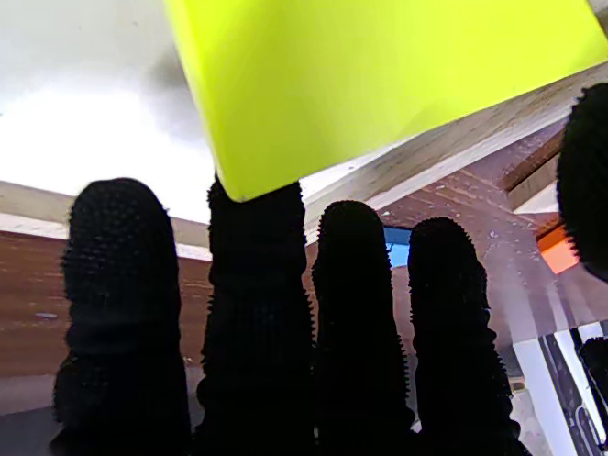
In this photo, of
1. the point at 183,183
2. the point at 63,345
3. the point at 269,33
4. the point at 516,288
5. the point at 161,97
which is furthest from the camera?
the point at 516,288

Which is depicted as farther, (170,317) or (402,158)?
(402,158)

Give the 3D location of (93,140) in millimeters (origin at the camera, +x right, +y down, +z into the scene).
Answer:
(-47, -19, 115)

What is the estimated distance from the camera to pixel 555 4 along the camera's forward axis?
0.299ft

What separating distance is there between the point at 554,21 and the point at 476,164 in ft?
0.27

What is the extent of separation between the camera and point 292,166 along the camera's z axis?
0.09 m

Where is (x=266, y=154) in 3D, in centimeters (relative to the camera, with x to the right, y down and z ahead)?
(-0.7, -1.3, 9.1)

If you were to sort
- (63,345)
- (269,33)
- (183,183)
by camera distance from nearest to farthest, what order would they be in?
(269,33) → (183,183) → (63,345)

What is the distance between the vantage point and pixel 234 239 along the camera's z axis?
9.4 cm

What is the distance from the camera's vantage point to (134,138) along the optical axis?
0.384 feet

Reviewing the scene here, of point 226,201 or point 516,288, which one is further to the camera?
point 516,288

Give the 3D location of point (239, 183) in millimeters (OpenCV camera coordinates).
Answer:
(-11, -8, 91)

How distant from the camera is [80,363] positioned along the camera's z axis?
0.292ft

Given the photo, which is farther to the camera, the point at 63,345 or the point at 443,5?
the point at 63,345

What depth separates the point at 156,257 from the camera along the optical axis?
0.290 ft

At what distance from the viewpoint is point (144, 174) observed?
0.13m

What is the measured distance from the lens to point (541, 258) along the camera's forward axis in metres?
0.30

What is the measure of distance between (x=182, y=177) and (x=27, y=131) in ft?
0.13

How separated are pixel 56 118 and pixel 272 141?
0.159ft

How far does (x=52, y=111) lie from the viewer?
0.10 metres

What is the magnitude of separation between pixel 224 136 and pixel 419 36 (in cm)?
3.8

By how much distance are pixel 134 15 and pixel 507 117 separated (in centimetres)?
9.3

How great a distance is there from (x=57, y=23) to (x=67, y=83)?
1.5 centimetres
